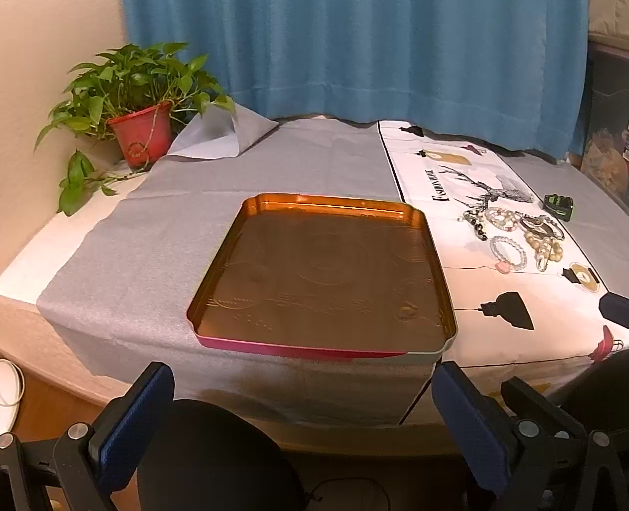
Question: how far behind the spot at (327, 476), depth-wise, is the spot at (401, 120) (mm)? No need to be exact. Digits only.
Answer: 195

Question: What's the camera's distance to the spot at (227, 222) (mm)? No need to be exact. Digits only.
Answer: 425

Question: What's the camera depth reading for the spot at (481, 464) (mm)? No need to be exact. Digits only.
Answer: 63

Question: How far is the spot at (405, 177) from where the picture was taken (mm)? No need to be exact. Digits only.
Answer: 536

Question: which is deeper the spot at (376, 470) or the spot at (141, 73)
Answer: spot at (376, 470)

